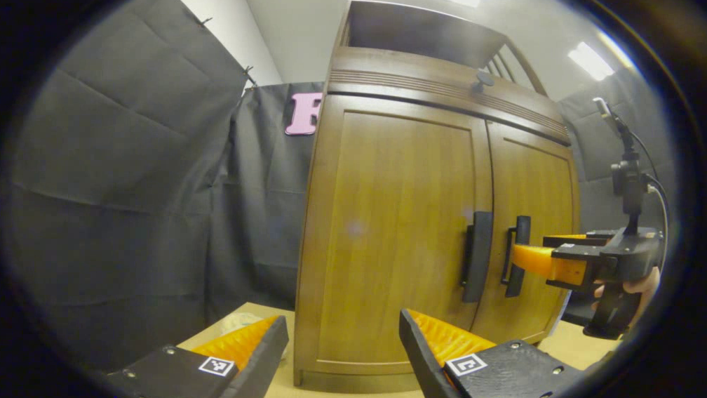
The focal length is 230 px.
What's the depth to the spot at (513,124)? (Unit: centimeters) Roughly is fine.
13 cm
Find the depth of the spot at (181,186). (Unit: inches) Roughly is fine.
26 in
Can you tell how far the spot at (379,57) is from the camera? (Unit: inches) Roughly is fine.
5 in
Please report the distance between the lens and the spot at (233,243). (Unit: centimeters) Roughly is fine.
76 cm
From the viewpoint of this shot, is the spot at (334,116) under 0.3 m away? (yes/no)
yes
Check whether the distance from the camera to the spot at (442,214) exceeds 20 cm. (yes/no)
no
